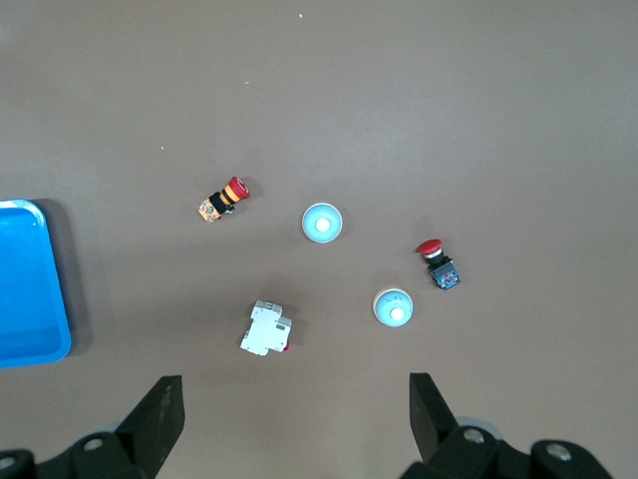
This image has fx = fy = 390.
I'm wondering whether the white breaker is less wide than 10 cm. Return a boolean.
true

What's the camera's distance to the white breaker?
61.0 cm

How far does the camera sit from the blue tray?
59.9 cm

